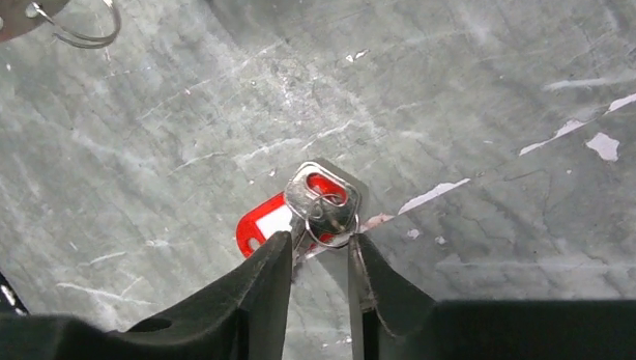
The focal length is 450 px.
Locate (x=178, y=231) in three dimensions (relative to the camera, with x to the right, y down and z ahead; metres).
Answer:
(-0.055, 0.021, 0.180)

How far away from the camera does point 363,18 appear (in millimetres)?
134

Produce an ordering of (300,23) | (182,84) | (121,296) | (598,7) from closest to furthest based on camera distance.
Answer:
(598,7), (300,23), (182,84), (121,296)

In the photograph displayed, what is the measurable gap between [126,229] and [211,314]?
12.5 centimetres

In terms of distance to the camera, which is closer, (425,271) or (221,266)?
(425,271)

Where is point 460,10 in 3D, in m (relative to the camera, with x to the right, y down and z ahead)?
(0.040, -0.047, 0.124)

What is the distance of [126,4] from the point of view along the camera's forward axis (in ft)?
0.525

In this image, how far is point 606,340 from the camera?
31 mm

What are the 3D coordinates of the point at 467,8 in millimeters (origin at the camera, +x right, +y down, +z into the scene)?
(42, -47, 123)

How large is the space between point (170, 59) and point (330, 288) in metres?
0.099

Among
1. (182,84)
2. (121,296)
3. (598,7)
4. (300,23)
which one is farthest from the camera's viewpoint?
(121,296)

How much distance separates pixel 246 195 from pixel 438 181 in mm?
69

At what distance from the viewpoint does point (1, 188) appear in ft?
0.685

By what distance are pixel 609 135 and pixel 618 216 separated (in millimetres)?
24

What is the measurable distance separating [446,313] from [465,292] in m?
0.121

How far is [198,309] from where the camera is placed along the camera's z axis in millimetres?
84

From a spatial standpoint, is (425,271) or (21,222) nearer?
(425,271)

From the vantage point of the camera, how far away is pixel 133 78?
0.168 m

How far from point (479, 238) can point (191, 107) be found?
0.108 metres

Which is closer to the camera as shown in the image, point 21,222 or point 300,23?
point 300,23

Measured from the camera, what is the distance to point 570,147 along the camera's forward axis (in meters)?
0.123

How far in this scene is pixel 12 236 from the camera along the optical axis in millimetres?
215

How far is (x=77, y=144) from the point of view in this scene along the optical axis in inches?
7.31
